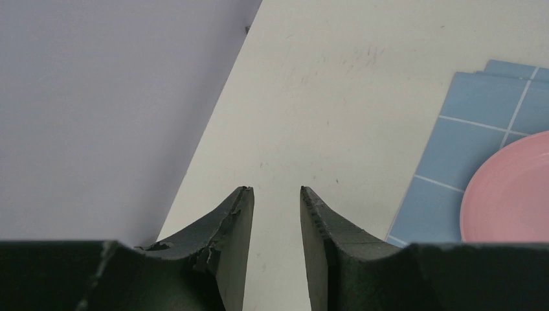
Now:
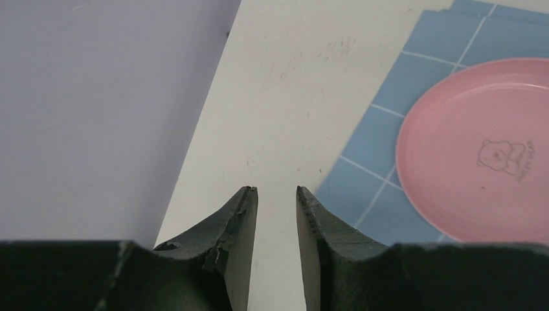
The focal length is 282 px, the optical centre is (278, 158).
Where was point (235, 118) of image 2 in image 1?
[250, 117]
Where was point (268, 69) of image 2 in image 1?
[289, 70]
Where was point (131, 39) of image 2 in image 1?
[151, 26]
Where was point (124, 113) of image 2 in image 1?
[138, 102]
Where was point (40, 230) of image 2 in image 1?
[45, 215]
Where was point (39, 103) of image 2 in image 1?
[54, 86]
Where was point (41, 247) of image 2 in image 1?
on the gripper
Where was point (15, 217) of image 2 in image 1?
[22, 201]
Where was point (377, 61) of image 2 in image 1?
[405, 75]
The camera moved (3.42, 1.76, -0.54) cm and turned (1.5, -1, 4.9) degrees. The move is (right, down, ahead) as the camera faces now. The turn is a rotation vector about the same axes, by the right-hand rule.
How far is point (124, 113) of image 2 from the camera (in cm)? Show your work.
Match in image 1: (138, 102)
Lens distortion: small
Without the rotation = (138, 102) rotated by (-1.5, 1, -4.9) degrees = (141, 122)
Disparity in x = 141 - 124 = 17 px
Pixels from centre = 141 - 278 = -137 px
Depth = (focal length · move right - pixels from centre · move ahead) / disparity = (282 · 3.42 - (-137) · (-0.54)) / 17 = (964.44 - 73.98) / 17 = 890.46 / 17 = 52.4 cm
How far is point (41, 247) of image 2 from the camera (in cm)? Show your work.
Match in image 1: it moves with the camera, so can't triangulate
Depth ≈ 3.4 cm
